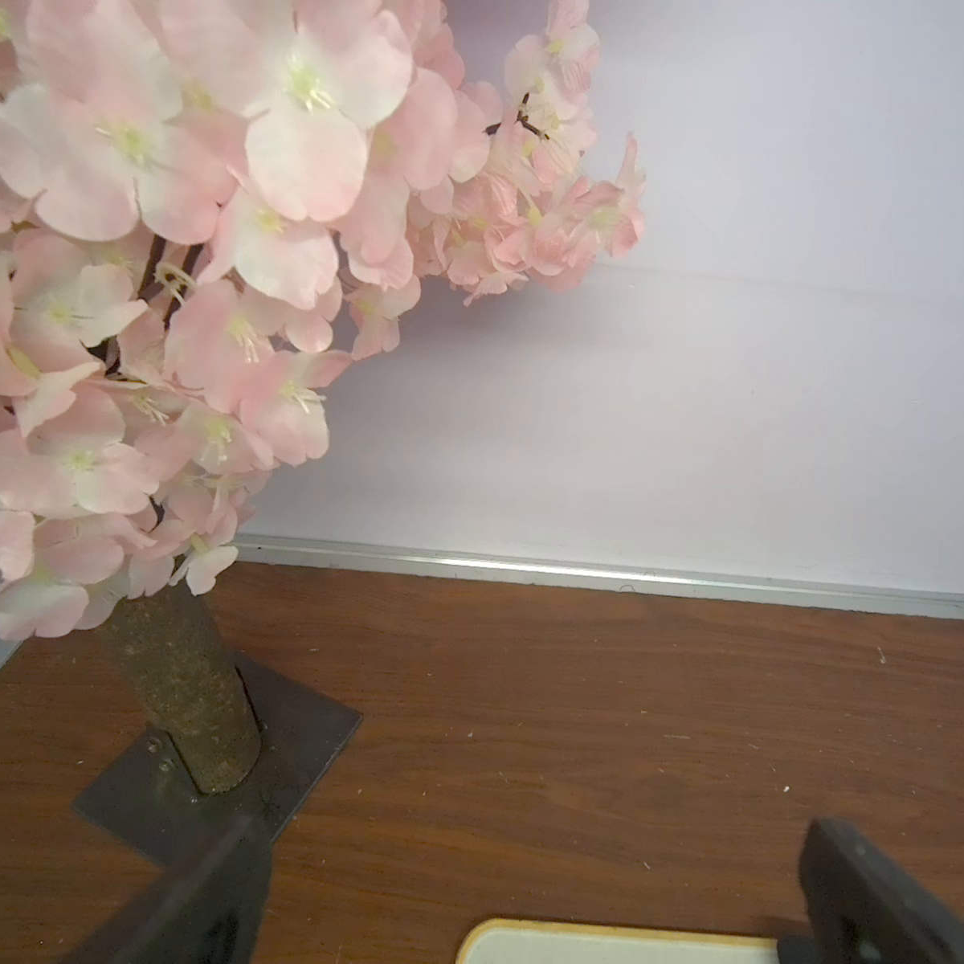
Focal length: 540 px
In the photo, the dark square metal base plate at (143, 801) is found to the left of the gripper.
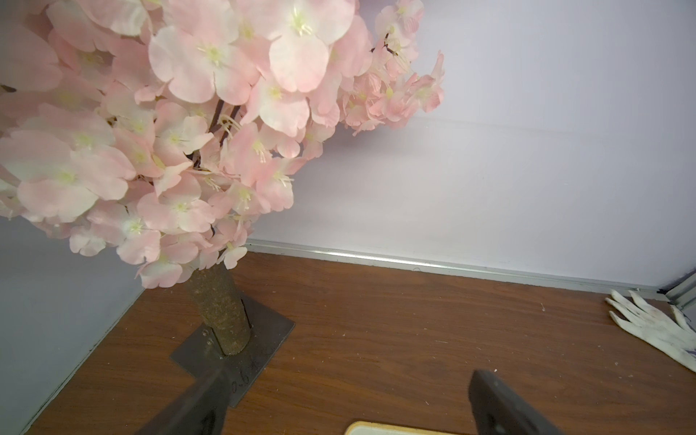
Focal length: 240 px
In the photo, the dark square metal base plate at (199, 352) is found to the left of the gripper.
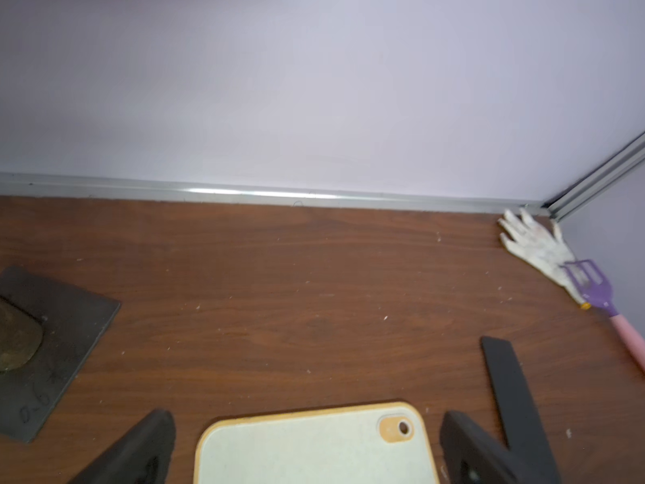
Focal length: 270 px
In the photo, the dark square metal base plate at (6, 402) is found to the left of the gripper.
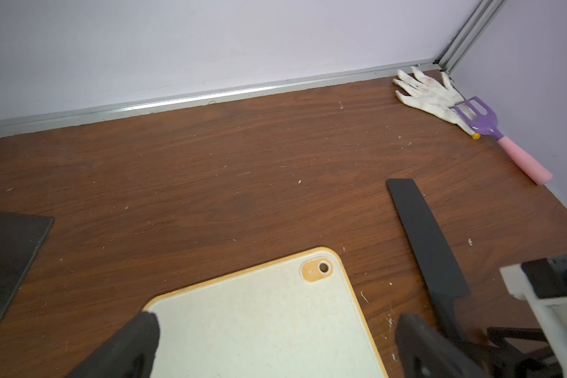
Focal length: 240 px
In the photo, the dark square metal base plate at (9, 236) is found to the left of the gripper.
